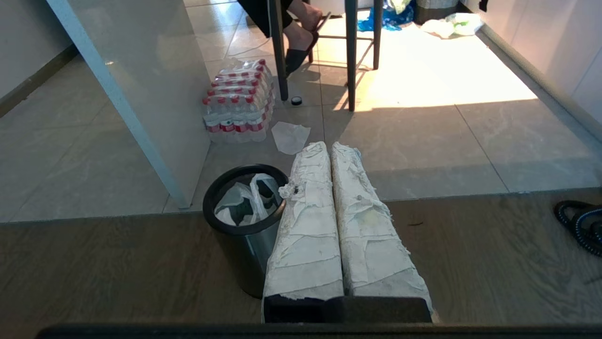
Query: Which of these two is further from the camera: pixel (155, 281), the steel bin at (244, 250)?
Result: pixel (155, 281)
